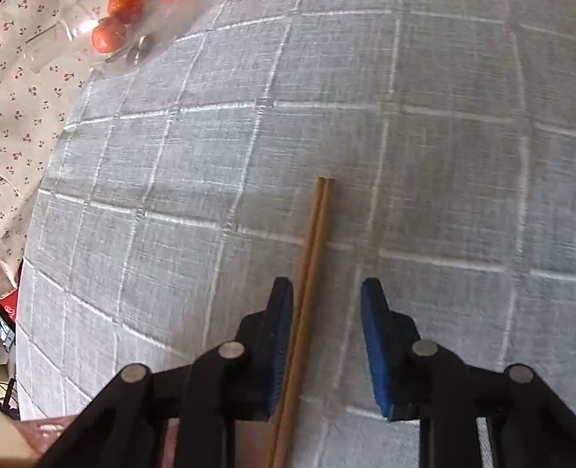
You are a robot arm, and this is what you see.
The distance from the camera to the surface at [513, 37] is 124 mm.
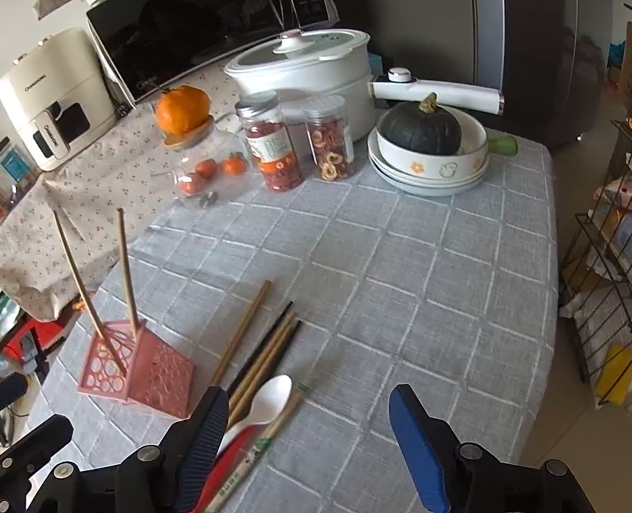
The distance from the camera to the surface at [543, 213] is 342 mm.
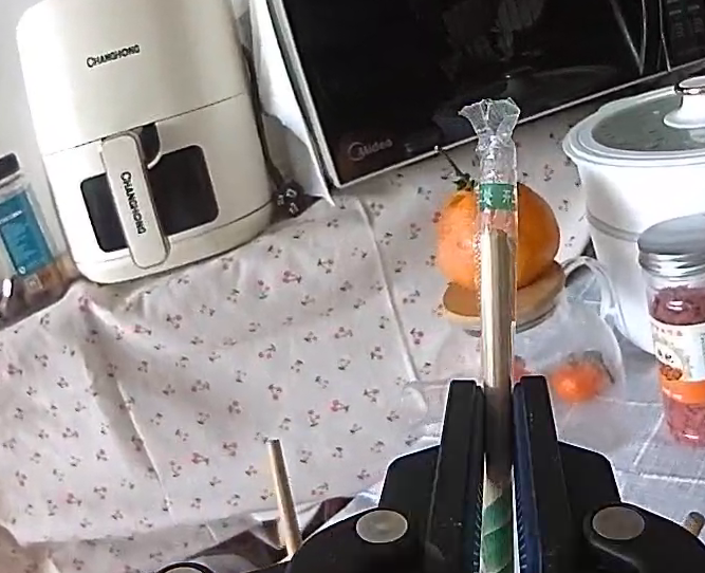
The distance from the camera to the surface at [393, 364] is 661 mm.
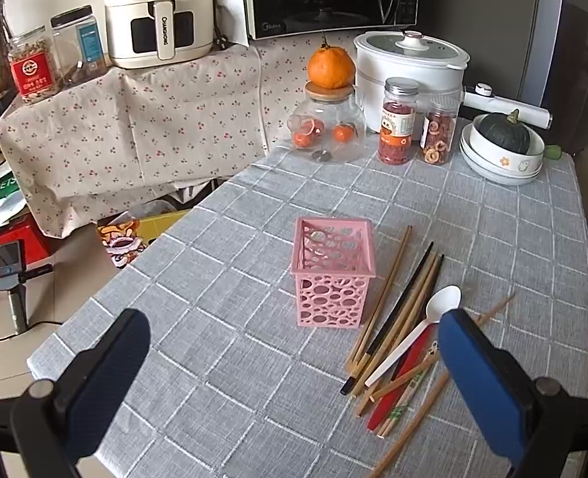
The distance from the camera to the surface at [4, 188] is 577 mm.
